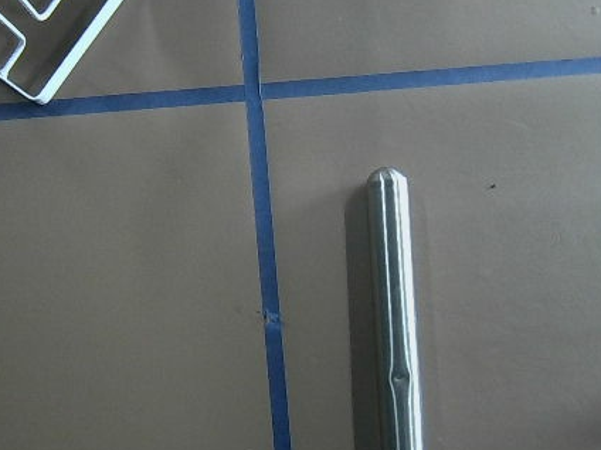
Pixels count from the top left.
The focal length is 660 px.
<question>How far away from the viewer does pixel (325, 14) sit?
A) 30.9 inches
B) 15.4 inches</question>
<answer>B</answer>
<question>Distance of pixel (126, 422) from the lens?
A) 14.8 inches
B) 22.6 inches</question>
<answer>A</answer>
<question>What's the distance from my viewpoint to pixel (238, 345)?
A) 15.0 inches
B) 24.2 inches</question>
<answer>A</answer>
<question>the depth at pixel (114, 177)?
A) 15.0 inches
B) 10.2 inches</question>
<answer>A</answer>
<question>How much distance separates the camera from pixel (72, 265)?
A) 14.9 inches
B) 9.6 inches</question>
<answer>A</answer>
